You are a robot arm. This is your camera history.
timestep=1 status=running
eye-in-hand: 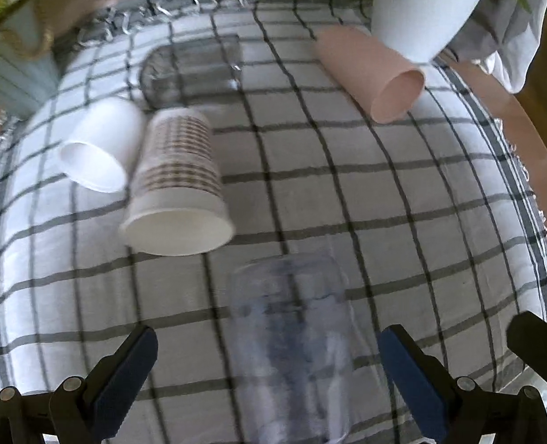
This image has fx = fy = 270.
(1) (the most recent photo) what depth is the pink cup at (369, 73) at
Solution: Somewhere near 20.9 cm.
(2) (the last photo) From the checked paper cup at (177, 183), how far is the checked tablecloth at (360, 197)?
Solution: Somewhere around 14.9 cm.
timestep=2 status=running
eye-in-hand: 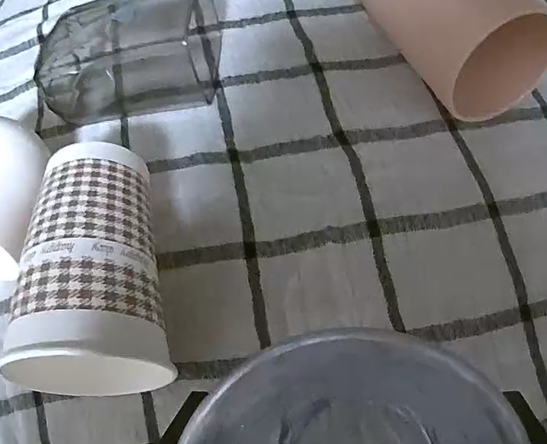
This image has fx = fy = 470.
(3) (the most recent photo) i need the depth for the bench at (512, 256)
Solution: Estimated at 19.7 cm.
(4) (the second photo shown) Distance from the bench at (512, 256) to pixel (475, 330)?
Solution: My estimate is 4.1 cm.
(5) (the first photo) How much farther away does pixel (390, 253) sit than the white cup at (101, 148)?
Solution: It's 4.6 cm deeper.
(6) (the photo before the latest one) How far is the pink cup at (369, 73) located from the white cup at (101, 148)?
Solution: I get 22.6 cm.
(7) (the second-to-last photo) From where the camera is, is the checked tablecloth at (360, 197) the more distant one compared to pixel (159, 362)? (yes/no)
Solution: yes
